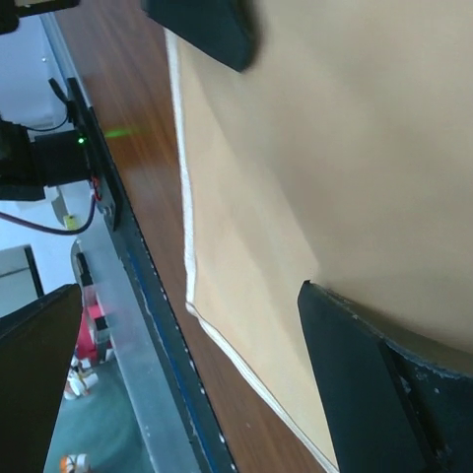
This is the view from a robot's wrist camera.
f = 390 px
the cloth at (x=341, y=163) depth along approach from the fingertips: 1.8 centimetres
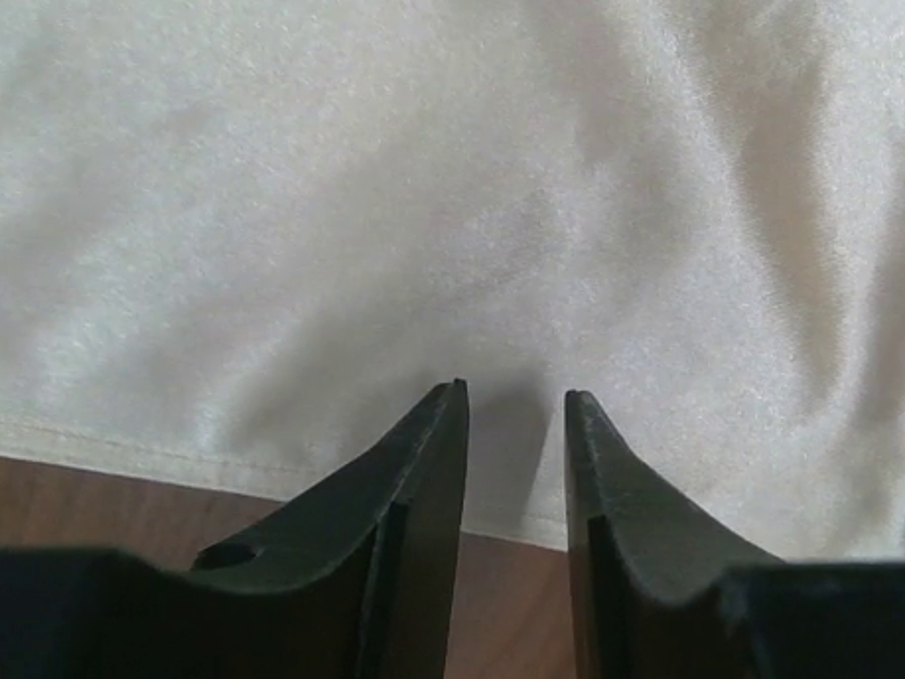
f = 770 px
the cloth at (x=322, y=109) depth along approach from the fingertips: 4.3 centimetres
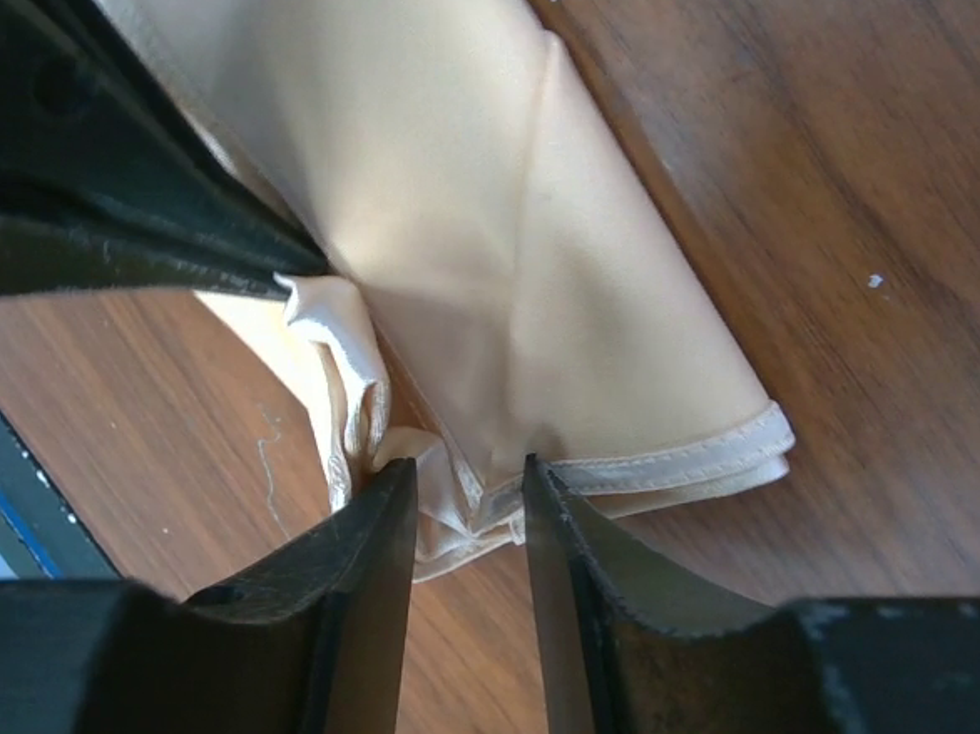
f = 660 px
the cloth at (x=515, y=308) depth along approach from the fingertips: 1.6 centimetres
